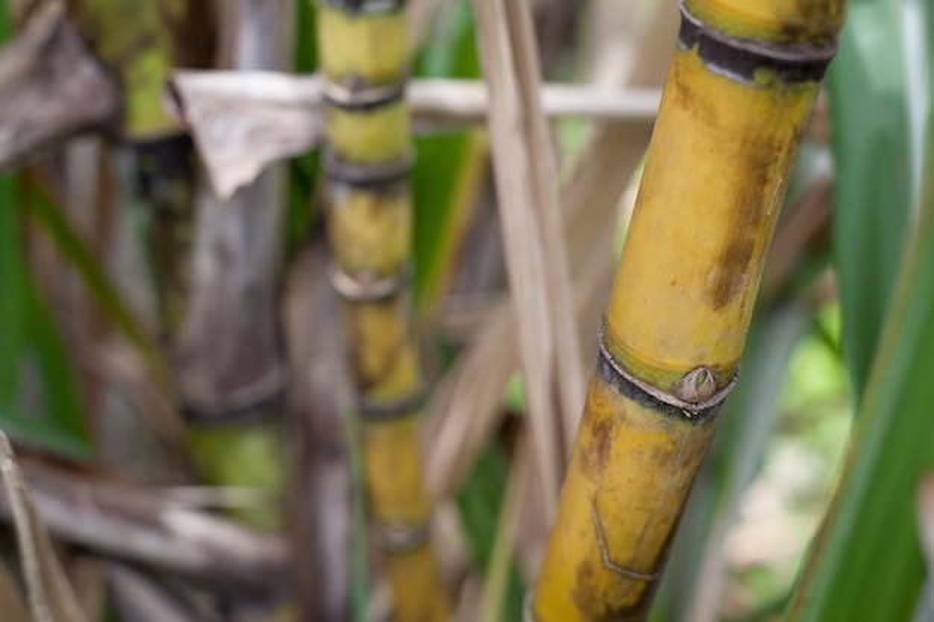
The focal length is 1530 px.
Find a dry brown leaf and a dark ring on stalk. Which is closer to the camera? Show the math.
Dry brown leaf: at (297, 115), depth ≈ 64.7 cm
Dark ring on stalk: at (657, 393), depth ≈ 43.8 cm
Depths: 43.8 < 64.7
Closer to the camera: dark ring on stalk
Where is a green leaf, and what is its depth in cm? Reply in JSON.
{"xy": [94, 278], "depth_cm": 81.5}
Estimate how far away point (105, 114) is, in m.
0.703
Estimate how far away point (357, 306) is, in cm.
67.0
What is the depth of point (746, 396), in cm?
88.6
